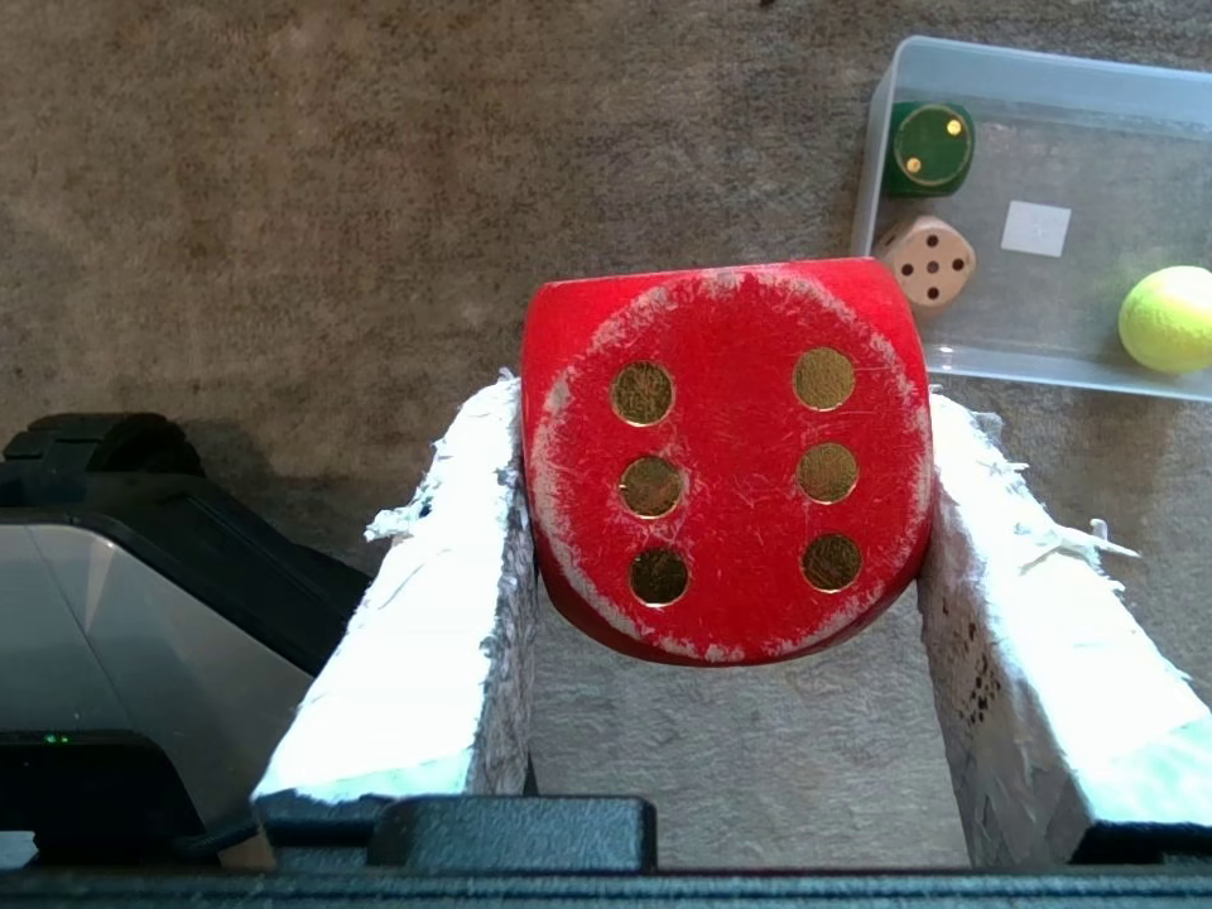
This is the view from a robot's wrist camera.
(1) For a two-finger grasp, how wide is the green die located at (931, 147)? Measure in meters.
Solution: Roughly 0.050 metres.
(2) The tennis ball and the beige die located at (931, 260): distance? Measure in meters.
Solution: Roughly 0.157 metres.
